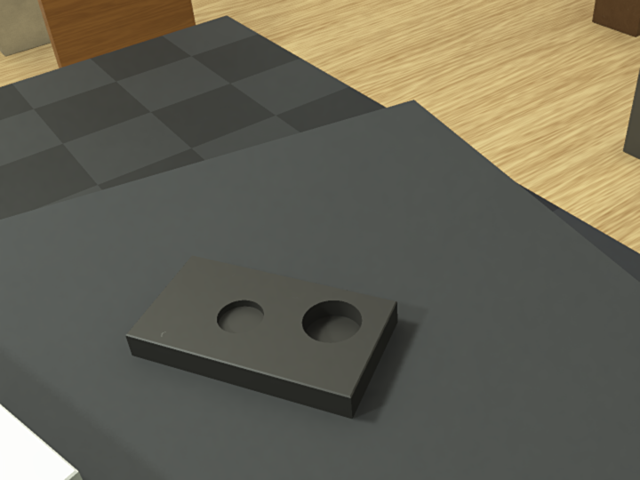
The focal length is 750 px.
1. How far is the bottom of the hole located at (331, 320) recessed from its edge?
About 9 mm.
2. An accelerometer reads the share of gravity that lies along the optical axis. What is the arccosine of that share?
About 52°.
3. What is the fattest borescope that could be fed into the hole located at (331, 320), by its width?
About 24 mm.
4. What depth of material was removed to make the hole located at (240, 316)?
About 4 mm.
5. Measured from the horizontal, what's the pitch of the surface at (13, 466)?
About 0°.
